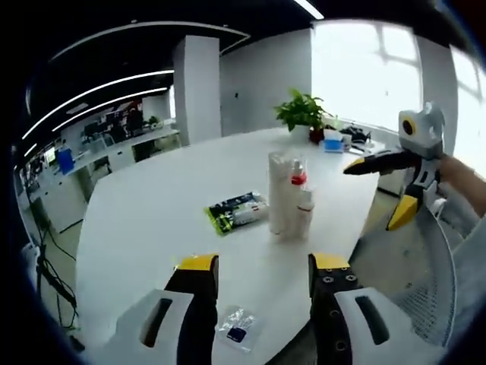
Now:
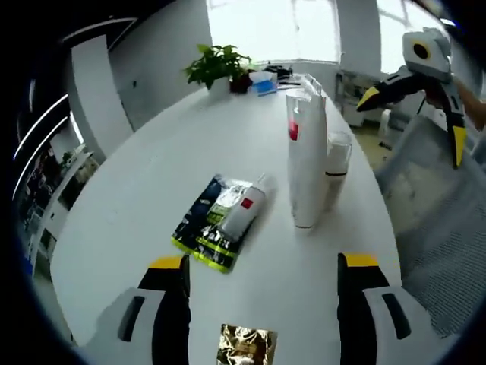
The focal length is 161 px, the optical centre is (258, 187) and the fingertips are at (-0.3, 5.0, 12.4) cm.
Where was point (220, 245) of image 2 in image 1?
[228, 221]
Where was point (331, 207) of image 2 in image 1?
[300, 229]
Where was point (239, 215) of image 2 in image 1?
[248, 213]
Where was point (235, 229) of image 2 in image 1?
[240, 217]
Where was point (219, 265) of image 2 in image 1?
[222, 231]
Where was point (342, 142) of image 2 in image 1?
[311, 190]
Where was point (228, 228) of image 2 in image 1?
[237, 215]
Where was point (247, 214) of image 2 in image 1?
[253, 214]
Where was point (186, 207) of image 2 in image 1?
[225, 197]
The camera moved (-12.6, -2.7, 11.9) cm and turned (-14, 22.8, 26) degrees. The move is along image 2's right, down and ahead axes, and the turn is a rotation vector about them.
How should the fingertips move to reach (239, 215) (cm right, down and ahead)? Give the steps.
Same point in image 1: (248, 213)
Lens distortion: small
Without the rotation = (248, 213) rotated by (14, -22.8, -26) degrees = (186, 192)
Disparity in x = 186 - 239 = -53 px
Pixels from centre = 186 - 258 = -72 px
Depth = (focal length * move right - pixels from centre * move ahead) / disparity = (161 * (-12.6) - (-72) * 11.9) / (-53) = (-2028.6 - (-856.8)) / (-53) = -1171.8 / (-53) = 22.1 cm
Right of the camera ≈ -2.7 cm
Down from the camera ≈ 4.0 cm
From the fingertips = (right, down, depth) - fingertips = (-2.7, 4.0, 22.1) - (-0.3, 5.0, 12.4) = (-2.4, -1.0, 9.7) cm
Between the fingers? no
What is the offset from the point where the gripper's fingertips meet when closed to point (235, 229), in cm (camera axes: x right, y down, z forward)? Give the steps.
Same point in image 1: (240, 217)
Lens distortion: small
Without the rotation = (240, 217) rotated by (14, -22.8, -26) degrees = (180, 200)
Disparity in x = 180 - 235 = -55 px
Pixels from centre = 180 - 258 = -78 px
Depth = (focal length * move right - pixels from centre * move ahead) / disparity = (161 * (-12.6) - (-78) * 11.9) / (-55) = (-2028.6 - (-928.2)) / (-55) = -1100.4 / (-55) = 20.0 cm
Right of the camera ≈ -3.1 cm
Down from the camera ≈ 5.4 cm
From the fingertips = (right, down, depth) - fingertips = (-3.1, 5.4, 20.0) - (-0.3, 5.0, 12.4) = (-2.8, 0.4, 7.6) cm
Between the fingers? no
